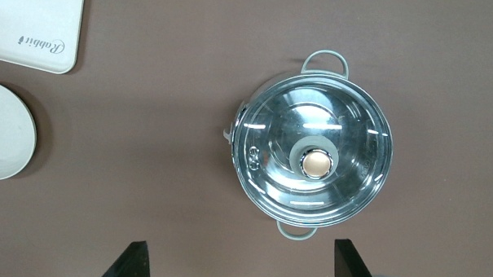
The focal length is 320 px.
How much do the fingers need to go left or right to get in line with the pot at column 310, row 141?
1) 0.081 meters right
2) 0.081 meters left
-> 1
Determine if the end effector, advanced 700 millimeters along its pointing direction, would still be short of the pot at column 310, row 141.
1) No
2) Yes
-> 1
